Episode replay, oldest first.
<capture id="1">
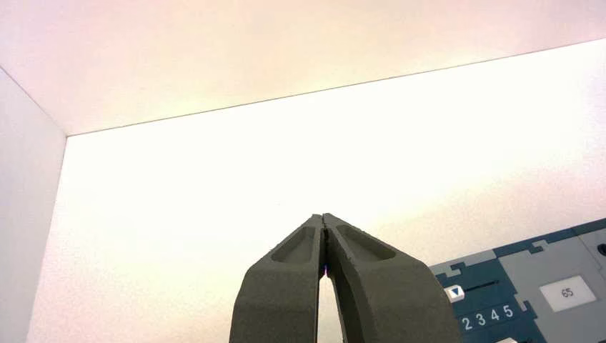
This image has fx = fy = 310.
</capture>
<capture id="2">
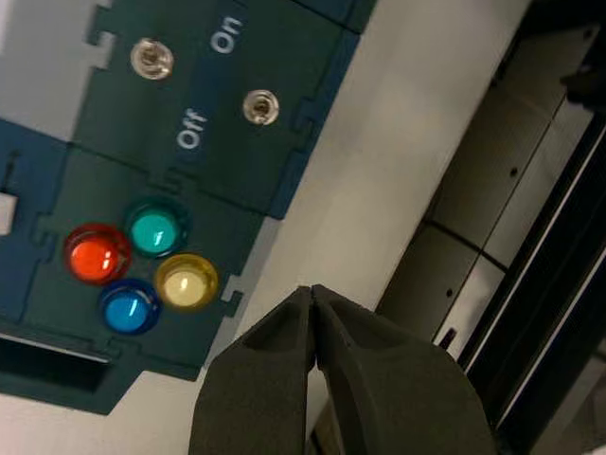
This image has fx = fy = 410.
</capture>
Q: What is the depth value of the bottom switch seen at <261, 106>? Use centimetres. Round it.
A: 20 centimetres.
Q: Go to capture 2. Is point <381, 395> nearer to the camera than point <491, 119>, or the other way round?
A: Point <381, 395>.
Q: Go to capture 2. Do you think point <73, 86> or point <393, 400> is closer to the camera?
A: Point <393, 400>.
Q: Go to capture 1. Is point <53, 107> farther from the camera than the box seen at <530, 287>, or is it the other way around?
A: Point <53, 107>.
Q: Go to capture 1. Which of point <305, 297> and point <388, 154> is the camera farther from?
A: Point <388, 154>.
